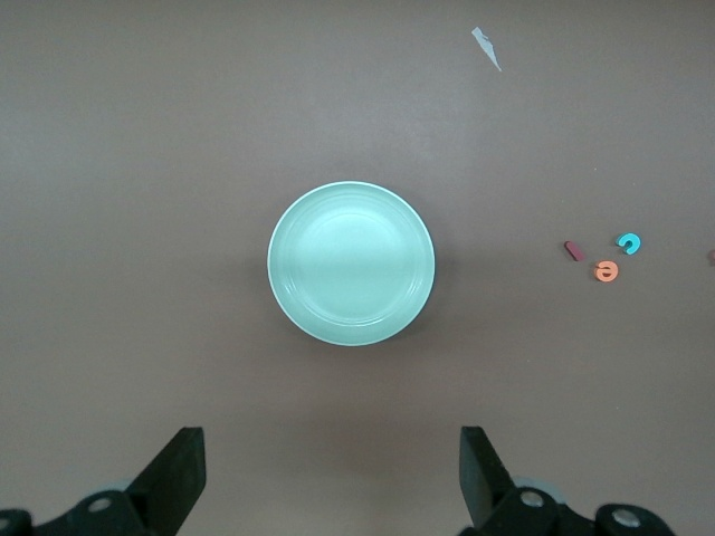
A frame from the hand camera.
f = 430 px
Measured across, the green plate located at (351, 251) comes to 8in.
